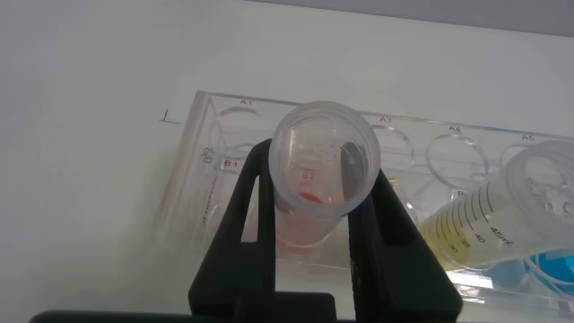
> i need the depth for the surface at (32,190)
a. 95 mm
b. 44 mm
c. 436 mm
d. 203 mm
d
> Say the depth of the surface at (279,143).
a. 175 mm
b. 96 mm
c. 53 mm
b
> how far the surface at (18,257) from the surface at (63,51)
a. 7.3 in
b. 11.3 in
a
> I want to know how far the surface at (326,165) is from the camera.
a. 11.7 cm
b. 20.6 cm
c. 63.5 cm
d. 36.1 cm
a
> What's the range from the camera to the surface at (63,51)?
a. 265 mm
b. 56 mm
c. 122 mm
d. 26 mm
a
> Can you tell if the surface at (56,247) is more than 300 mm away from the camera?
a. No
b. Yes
a
